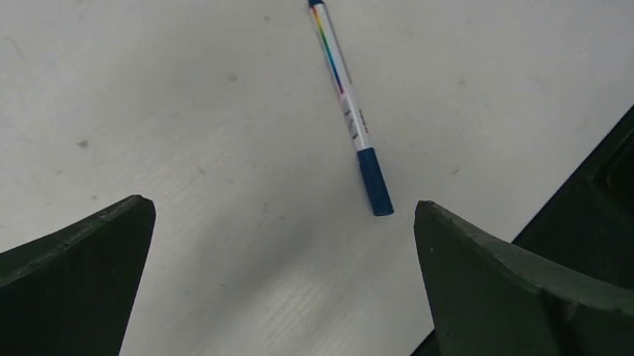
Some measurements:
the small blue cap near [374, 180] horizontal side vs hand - right
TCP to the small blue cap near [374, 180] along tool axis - 3 in
